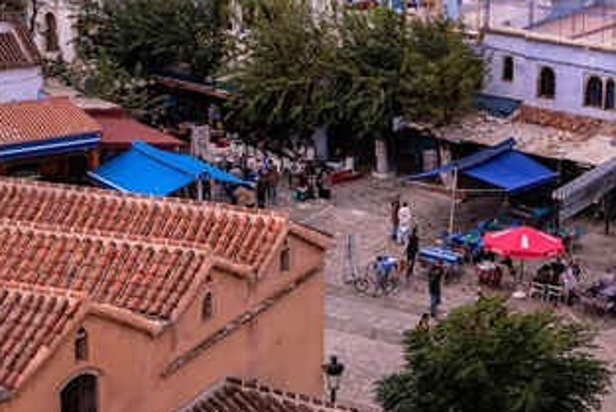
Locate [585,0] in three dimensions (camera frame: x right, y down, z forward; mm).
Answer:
(8045, -5927, 37528)

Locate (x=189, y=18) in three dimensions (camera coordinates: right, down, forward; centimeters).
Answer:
(-341, -540, 3783)

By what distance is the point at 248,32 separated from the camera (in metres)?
38.0

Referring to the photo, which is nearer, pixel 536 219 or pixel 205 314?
pixel 205 314

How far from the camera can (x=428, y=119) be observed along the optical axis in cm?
3292

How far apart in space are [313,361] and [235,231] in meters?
2.59

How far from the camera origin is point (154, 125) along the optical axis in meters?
36.9

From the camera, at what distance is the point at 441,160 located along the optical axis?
34247mm

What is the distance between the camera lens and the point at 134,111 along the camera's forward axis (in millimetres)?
35047

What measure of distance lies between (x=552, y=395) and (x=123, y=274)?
624 cm

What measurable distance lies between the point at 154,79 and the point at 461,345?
2230 centimetres

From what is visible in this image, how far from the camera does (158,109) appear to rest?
3599 centimetres

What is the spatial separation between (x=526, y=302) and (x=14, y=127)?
12.2 m

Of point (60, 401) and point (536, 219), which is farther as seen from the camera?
point (536, 219)

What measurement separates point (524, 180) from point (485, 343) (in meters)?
12.6

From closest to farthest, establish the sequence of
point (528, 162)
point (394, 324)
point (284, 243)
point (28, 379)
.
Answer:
point (28, 379), point (284, 243), point (394, 324), point (528, 162)

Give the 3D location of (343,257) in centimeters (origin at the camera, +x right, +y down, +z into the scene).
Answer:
(80, 114, 2963)

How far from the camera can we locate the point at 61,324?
13638 mm

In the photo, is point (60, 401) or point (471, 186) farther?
point (471, 186)

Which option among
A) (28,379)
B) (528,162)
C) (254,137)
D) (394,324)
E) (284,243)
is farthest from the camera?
(254,137)

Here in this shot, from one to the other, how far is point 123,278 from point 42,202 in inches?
132

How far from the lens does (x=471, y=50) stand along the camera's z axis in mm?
34475

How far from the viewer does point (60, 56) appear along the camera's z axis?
4311 cm
